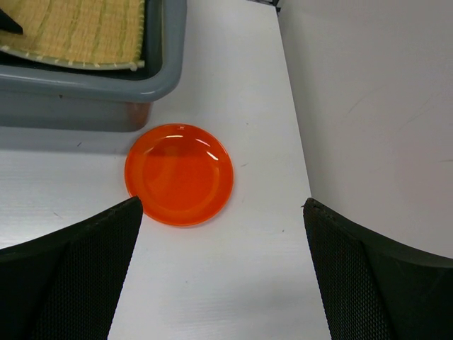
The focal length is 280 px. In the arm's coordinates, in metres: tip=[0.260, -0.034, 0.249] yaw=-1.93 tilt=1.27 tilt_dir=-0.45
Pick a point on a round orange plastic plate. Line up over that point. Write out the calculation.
Round orange plastic plate: at (179, 174)
Going straight down, the gripper lands at: (178, 249)
Offset right in the picture: about -0.008 m
Offset up in the picture: about 0.103 m
Picture right, in the arm's axes = (cos(yaw), sin(yaw)) = (cos(-1.93), sin(-1.93)) = (-0.352, -0.936)
Picture up, in the arm's axes = (-sin(yaw), cos(yaw)) = (0.936, -0.352)
Move = offset right * picture right + offset up * picture up = -0.008 * (-0.352, -0.936) + 0.103 * (0.936, -0.352) = (0.099, -0.029) m
Goal = tip + move = (0.260, -0.034) + (0.099, -0.029) = (0.359, -0.063) m
Length of the move = sqrt(0.099^2 + (-0.029)^2) = 0.103 m
Already lined up (within 0.02 m)? 0.103 >= 0.02, so no
